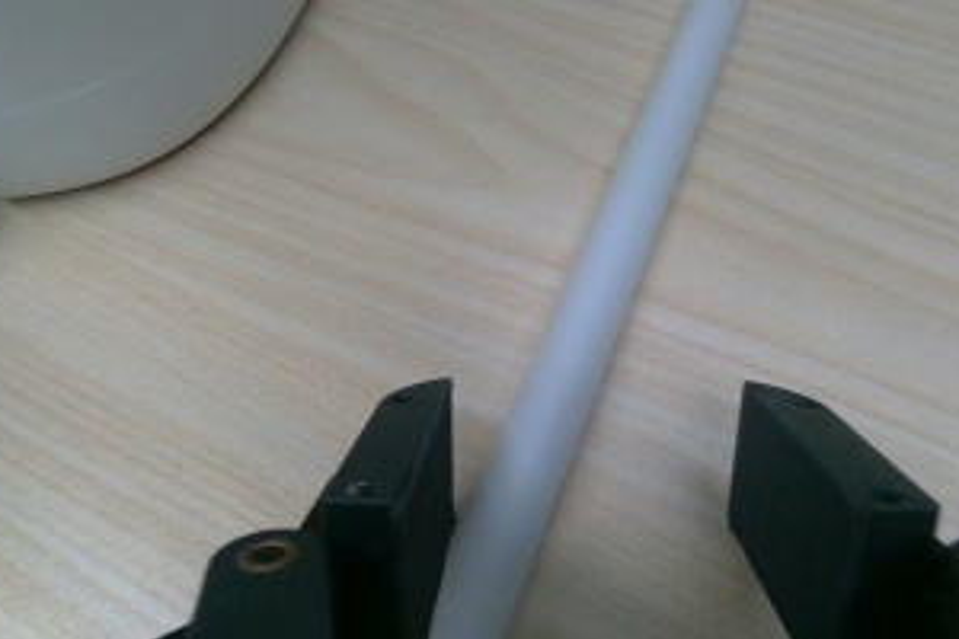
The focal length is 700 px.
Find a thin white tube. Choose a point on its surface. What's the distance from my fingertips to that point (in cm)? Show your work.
Where the fingertips would meet: at (581, 423), depth ≈ 11.2 cm
Thin white tube: at (500, 528), depth ≈ 10.9 cm
Forward = object depth - fingertip depth = 10.9 - 11.2 = -0.3 cm
Right of the fingertips ≈ -1.3 cm
Down from the fingertips ≈ 1.6 cm
Distance = √(forward² + right² + down²) = √((-0.3)² + (-1.3)² + 1.6²) = 2.1 cm
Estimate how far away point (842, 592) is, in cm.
6.8
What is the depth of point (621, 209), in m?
0.135
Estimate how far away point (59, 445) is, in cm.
11.6
